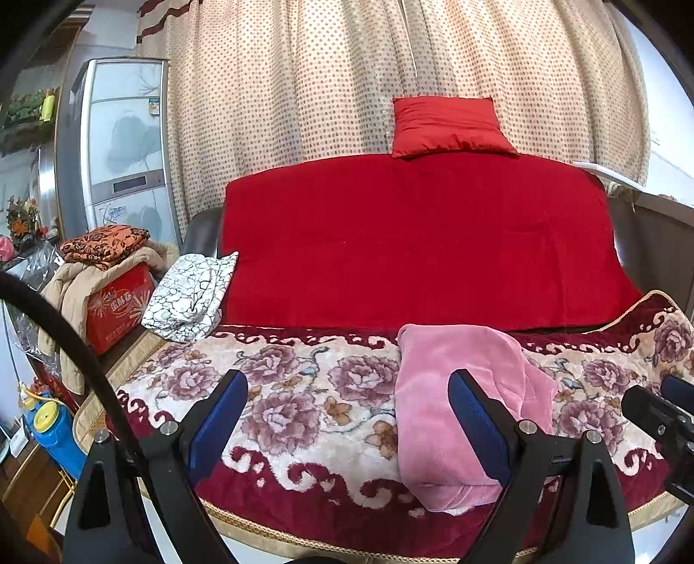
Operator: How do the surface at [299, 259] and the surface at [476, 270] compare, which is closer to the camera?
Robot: surface at [476, 270]
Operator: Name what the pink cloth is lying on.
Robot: the floral cover on the sofa
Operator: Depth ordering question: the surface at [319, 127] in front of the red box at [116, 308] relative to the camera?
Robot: No.
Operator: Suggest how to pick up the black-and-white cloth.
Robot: pinch a fold and lift gently
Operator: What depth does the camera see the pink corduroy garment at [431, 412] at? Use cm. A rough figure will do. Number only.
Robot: 29
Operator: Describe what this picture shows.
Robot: A gripper faces a sofa draped with a red cover and a floral throw, with a pink cloth on the seat, patterned curtains behind and a tall refrigerator to the left.
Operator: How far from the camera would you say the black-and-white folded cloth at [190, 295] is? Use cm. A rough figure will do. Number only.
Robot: 70
